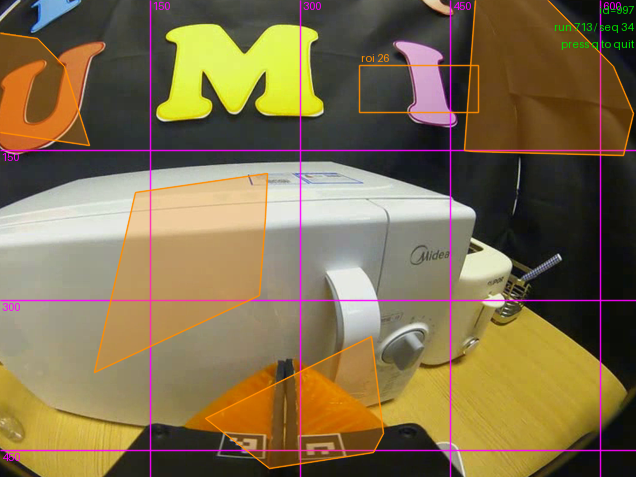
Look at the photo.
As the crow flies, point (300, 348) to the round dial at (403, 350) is eight centimetres.
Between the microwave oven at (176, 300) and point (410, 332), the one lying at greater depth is point (410, 332).
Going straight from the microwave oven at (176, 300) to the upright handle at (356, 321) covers eight centimetres.
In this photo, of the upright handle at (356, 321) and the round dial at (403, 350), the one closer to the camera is the upright handle.
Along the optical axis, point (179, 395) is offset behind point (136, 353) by two centimetres.
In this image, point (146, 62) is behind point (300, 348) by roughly twenty-one centimetres.
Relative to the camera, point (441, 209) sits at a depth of fourteen centimetres.
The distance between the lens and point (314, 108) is fifty-one centimetres.
